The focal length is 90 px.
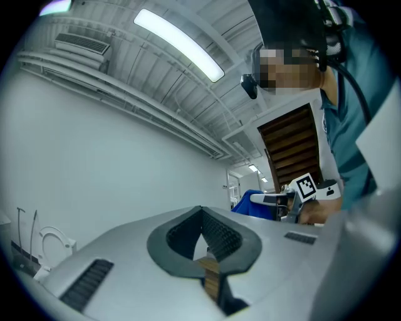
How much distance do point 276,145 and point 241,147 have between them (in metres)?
0.861

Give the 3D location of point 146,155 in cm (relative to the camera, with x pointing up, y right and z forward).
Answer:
(9.3, -87.8, 141.3)

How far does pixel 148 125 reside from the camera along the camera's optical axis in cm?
159.5

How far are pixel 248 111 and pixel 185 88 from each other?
50.74 inches

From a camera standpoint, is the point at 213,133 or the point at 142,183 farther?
the point at 213,133

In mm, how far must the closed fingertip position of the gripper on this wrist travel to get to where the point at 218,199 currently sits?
2420

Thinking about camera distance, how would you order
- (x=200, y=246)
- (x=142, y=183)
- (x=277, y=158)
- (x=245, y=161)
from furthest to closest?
(x=245, y=161) → (x=277, y=158) → (x=200, y=246) → (x=142, y=183)

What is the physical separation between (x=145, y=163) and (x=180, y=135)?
88.6cm

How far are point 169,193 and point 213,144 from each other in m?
1.402

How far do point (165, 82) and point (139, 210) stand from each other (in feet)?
6.509

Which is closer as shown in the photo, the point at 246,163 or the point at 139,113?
the point at 139,113

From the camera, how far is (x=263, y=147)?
2.386m

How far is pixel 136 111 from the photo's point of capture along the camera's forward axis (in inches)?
54.72

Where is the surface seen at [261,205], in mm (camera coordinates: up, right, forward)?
(-132, 177, 235)

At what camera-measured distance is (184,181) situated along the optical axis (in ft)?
5.802

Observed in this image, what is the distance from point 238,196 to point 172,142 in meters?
3.036

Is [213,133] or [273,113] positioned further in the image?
[213,133]

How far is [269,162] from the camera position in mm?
2876

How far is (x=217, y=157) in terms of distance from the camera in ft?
8.900

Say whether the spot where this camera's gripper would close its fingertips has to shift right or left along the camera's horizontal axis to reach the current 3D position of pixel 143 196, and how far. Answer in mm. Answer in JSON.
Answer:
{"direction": "left", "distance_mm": 815}

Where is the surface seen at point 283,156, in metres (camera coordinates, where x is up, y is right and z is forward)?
(0.109, 2.008, 1.885)

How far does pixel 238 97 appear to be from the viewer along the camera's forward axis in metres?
1.454

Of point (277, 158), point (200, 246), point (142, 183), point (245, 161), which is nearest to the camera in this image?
point (142, 183)

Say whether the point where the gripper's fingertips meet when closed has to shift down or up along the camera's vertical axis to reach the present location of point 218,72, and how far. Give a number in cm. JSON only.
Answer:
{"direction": "up", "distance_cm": 106.9}

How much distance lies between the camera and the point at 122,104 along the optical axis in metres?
1.248

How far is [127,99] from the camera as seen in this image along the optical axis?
1053 millimetres

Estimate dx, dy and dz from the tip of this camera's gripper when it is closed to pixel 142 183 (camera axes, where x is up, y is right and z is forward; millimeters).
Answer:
(-276, -844, 1132)
